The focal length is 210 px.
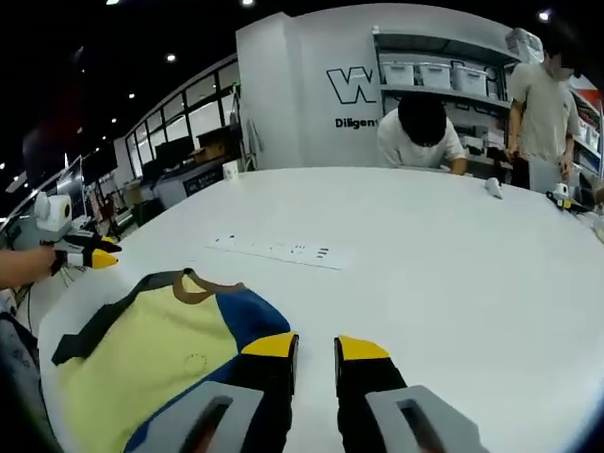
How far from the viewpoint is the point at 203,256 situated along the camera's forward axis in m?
0.370

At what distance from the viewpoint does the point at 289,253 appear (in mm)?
341

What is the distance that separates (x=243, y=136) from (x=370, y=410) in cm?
282.2

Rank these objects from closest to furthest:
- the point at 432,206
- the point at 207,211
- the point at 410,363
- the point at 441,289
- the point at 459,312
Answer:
the point at 410,363
the point at 459,312
the point at 441,289
the point at 432,206
the point at 207,211

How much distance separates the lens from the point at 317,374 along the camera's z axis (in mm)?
157

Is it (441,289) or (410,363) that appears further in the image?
(441,289)

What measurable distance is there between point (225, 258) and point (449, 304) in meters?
0.353

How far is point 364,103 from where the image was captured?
2.088m

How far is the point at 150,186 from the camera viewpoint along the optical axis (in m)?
2.010

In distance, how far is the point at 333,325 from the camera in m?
0.206

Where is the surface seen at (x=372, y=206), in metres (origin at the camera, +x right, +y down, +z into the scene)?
(0.162, -0.047, 0.466)

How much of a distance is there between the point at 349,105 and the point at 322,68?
23.00 inches

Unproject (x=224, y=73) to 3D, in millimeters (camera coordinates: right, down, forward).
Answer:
(-1327, -2637, 2720)

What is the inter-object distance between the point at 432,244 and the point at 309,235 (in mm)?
220

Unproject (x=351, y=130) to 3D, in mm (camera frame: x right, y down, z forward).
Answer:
(580, -1152, 2282)

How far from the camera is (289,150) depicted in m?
2.507

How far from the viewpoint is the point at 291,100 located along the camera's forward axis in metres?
2.197

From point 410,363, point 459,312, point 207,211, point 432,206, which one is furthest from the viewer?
point 207,211

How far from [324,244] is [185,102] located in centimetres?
434.0

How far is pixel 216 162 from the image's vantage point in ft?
7.060

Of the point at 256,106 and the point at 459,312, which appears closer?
the point at 459,312

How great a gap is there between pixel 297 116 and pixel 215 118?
71.29 inches

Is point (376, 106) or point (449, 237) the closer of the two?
point (449, 237)
